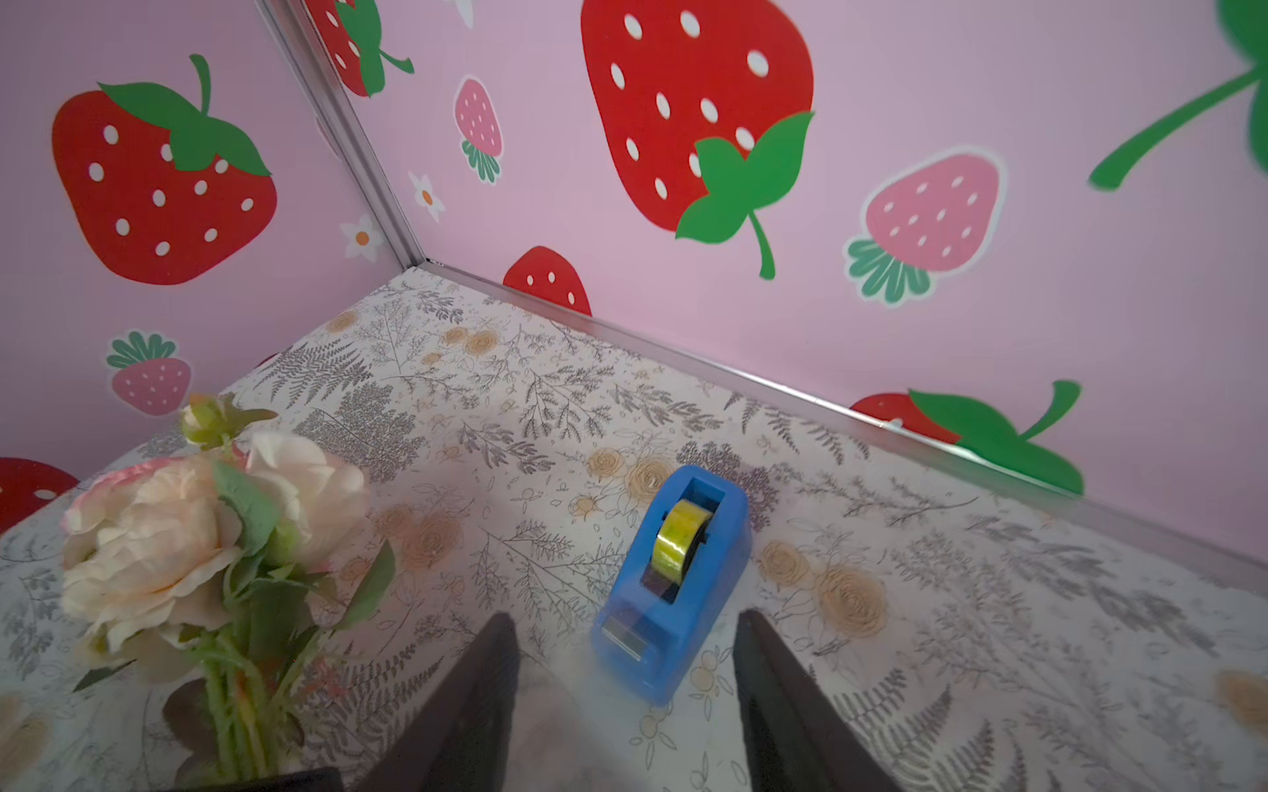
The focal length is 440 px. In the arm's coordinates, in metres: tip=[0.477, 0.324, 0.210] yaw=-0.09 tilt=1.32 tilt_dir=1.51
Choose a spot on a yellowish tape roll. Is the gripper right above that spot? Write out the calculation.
Yellowish tape roll: pixel (679, 541)
Going straight down, the gripper lands: below the picture
Error right in the picture: about 0.013 m
Error up in the picture: about 0.095 m
Picture right, in the arm's axes = (cos(yaw), sin(yaw)) = (cos(-0.09), sin(-0.09)) = (0.996, -0.090)
Picture up, in the arm's axes = (-sin(yaw), cos(yaw)) = (0.090, 0.996)
Move = error right * picture right + error up * picture up = 0.013 * (0.996, -0.090) + 0.095 * (0.090, 0.996) = (0.021, 0.093) m
Target = tip + move = (0.477, 0.324) + (0.021, 0.093) = (0.498, 0.417) m
Length of the move = sqrt(0.021^2 + 0.093^2) = 0.095 m
Lined up (within 0.02 m)? 0.095 >= 0.02, so no
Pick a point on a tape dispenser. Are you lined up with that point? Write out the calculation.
Tape dispenser: pixel (714, 590)
Going straight down, the gripper lands: below the picture
Error right in the picture: about 0.030 m
Error up in the picture: about 0.082 m
Picture right, in the arm's axes = (cos(yaw), sin(yaw)) = (cos(-0.09), sin(-0.09)) = (0.996, -0.090)
Picture up, in the arm's axes = (-sin(yaw), cos(yaw)) = (0.090, 0.996)
Move = error right * picture right + error up * picture up = 0.030 * (0.996, -0.090) + 0.082 * (0.090, 0.996) = (0.037, 0.079) m
Target = tip + move = (0.477, 0.324) + (0.037, 0.079) = (0.514, 0.403) m
Length of the move = sqrt(0.037^2 + 0.079^2) = 0.087 m
Lined up (within 0.02 m)? 0.087 >= 0.02, so no
